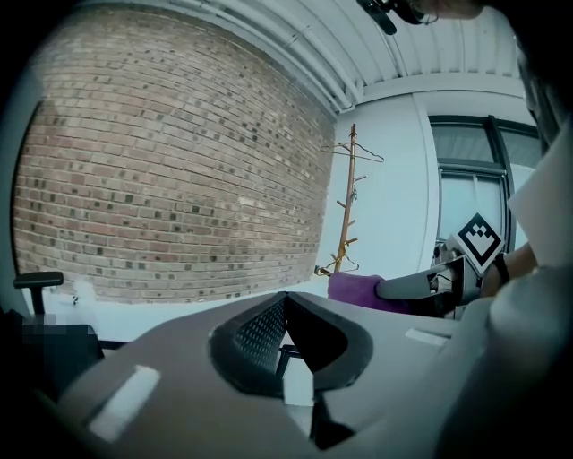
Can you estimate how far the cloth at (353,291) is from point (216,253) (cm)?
83.2 cm.
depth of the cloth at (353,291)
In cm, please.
18.6 cm.
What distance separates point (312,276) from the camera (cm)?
159.2 cm.
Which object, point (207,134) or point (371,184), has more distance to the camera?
Point (371,184).
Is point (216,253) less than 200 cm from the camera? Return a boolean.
True
